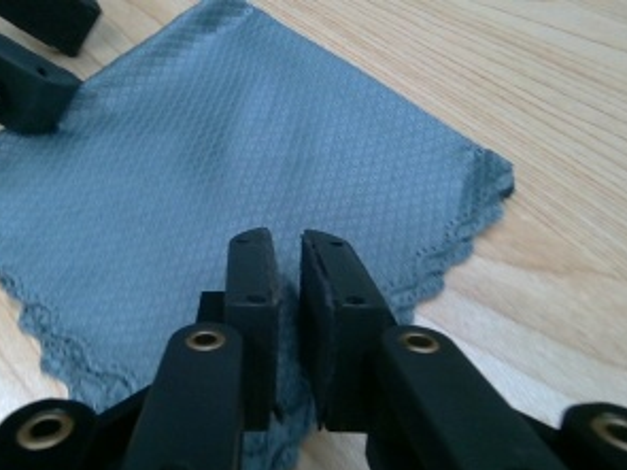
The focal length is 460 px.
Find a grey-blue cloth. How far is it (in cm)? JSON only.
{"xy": [228, 135], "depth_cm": 14.2}
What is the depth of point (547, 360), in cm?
10.5
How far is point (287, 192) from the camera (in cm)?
12.0
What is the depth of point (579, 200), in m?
0.126
